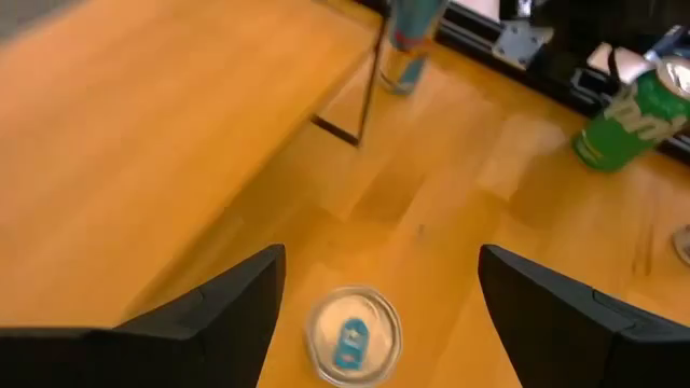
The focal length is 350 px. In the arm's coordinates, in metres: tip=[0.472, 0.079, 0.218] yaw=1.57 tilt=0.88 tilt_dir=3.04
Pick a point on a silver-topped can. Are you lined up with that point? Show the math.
Silver-topped can: at (353, 334)
Spot straight below the gripper: (347, 316)
Gap right in the picture ≈ 0.003 m
Gap up in the picture ≈ -0.009 m
Picture right, in the arm's axes = (cos(yaw), sin(yaw)) = (cos(1.57), sin(1.57)) = (0.001, 1.000)
Picture up, in the arm's axes = (-sin(yaw), cos(yaw)) = (-1.000, 0.001)
Move = gap right × picture right + gap up × picture up = 0.003 × (0.001, 1.000) + (-0.009) × (-1.000, 0.001) = (0.009, 0.003) m
Target = tip + move = (0.472, 0.079) + (0.009, 0.003) = (0.481, 0.082) m
Distance to move = √(0.009² + 0.003²) = 0.009 m
Lined up (within 0.02 m)? 0.009 < 0.02, so yes
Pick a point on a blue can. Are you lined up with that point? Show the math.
Blue can: at (410, 49)
Spot straight below the gripper: (347, 316)
Gap right in the picture ≈ 0.072 m
Gap up in the picture ≈ 0.290 m
Picture right, in the arm's axes = (cos(yaw), sin(yaw)) = (cos(1.57), sin(1.57)) = (0.001, 1.000)
Picture up, in the arm's axes = (-sin(yaw), cos(yaw)) = (-1.000, 0.001)
Move = gap right × picture right + gap up × picture up = 0.072 × (0.001, 1.000) + 0.290 × (-1.000, 0.001) = (-0.290, 0.072) m
Target = tip + move = (0.472, 0.079) + (-0.290, 0.072) = (0.182, 0.151) m
Distance to move = √((-0.290)² + 0.072²) = 0.299 m
Lined up (within 0.02 m)? 0.299 ≥ 0.02, so no
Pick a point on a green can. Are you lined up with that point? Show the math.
Green can: at (625, 119)
Spot straight below the gripper: (347, 316)
Gap right in the picture ≈ 0.292 m
Gap up in the picture ≈ 0.210 m
Picture right, in the arm's axes = (cos(yaw), sin(yaw)) = (cos(1.57), sin(1.57)) = (0.001, 1.000)
Picture up, in the arm's axes = (-sin(yaw), cos(yaw)) = (-1.000, 0.001)
Move = gap right × picture right + gap up × picture up = 0.292 × (0.001, 1.000) + 0.210 × (-1.000, 0.001) = (-0.210, 0.292) m
Target = tip + move = (0.472, 0.079) + (-0.210, 0.292) = (0.262, 0.371) m
Distance to move = √((-0.210)² + 0.292²) = 0.360 m
Lined up (within 0.02 m)? 0.360 ≥ 0.02, so no
